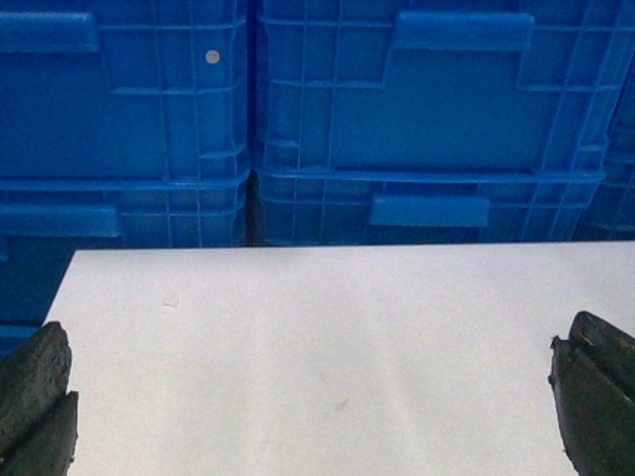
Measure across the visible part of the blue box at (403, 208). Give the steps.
Physical span ~ 30.0 cm
Edges: (256, 207), (584, 210)
Span in the image = sqrt((584 - 256)**2 + (210 - 207)**2) = 328 px
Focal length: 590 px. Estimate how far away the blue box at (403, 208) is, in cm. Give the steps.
Depth = focal length * physical span / span in the image = 590 * 30.0 / 328 = 54.0 cm
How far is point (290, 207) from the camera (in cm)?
53.3
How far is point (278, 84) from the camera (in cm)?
48.0
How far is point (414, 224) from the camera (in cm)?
52.2
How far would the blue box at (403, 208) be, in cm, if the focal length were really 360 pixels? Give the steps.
Depth = focal length * physical span / span in the image = 360 * 30.0 / 328 = 32.9 cm
